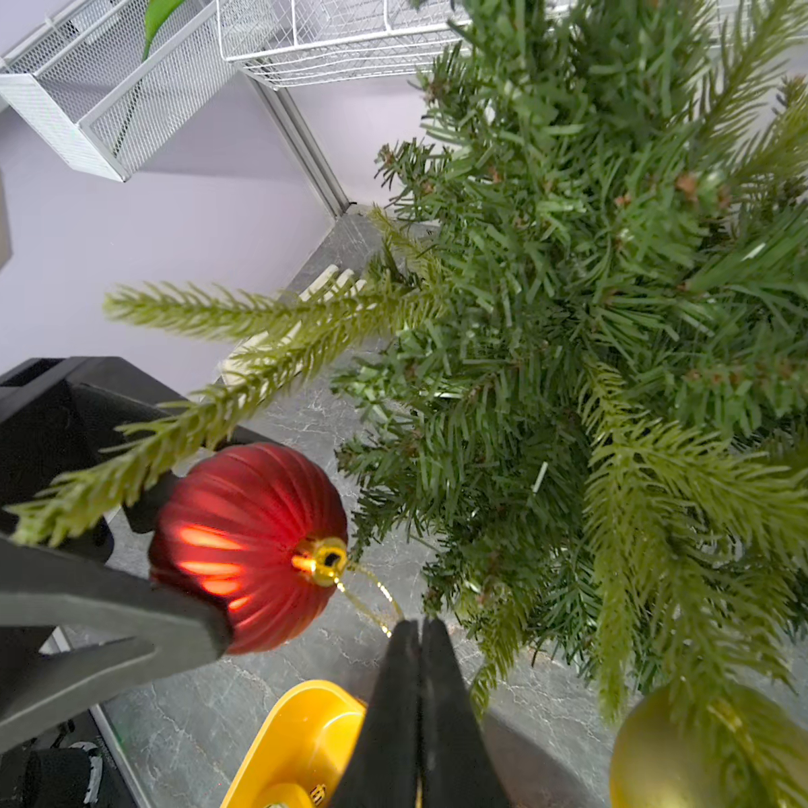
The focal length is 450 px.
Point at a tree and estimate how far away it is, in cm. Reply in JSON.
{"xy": [654, 368], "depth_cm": 14.9}
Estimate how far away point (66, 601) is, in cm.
10.2
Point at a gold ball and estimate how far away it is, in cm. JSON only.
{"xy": [659, 776], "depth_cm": 11.6}
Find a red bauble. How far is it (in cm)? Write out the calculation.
Location: (255, 503)
Opposite edges: (187, 475), (323, 608)
Apparent size = √((323 - 187)² + (608 - 475)²) = 190 px
Real size ≈ 5.1 cm
Distance = focal length · real size / apparent size = 450 · 5.1 / 190 = 12.1 cm
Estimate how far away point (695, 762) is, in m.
0.113
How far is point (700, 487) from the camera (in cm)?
12.8
